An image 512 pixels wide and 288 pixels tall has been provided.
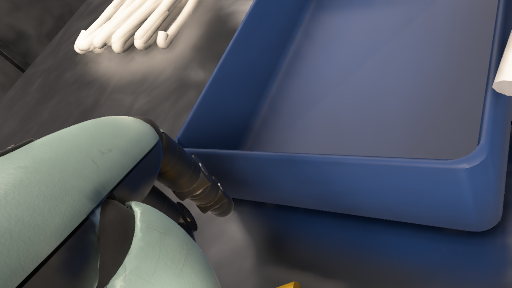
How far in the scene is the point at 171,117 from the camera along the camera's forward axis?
35.3 centimetres

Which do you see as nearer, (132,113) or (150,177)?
(150,177)

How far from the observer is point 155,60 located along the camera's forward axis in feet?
1.45

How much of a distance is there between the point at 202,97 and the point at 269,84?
7.0 centimetres

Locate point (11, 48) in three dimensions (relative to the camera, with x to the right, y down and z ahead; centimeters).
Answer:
(-60.4, -23.6, 97.4)

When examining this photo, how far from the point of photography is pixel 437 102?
21.4cm

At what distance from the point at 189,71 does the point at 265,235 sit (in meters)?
0.22

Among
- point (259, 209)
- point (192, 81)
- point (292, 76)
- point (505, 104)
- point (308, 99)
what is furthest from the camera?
point (192, 81)

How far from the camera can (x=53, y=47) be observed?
691 mm

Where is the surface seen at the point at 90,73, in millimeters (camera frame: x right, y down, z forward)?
(-219, -93, 522)

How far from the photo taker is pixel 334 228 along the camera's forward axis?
20.6 cm

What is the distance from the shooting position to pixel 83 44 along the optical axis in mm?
535

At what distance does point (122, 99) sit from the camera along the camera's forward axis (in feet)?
1.40

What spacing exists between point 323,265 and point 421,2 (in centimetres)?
19.0

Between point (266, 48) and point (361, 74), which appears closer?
point (361, 74)

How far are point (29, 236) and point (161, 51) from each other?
0.41m

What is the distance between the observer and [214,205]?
200 millimetres

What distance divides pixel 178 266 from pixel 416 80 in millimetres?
192

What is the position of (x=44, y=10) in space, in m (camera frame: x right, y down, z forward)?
(-0.555, -0.350, 1.034)

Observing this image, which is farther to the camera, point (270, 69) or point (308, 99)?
point (270, 69)

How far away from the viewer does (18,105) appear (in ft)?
1.95

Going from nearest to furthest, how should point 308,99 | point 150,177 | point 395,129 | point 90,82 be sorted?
point 150,177 < point 395,129 < point 308,99 < point 90,82
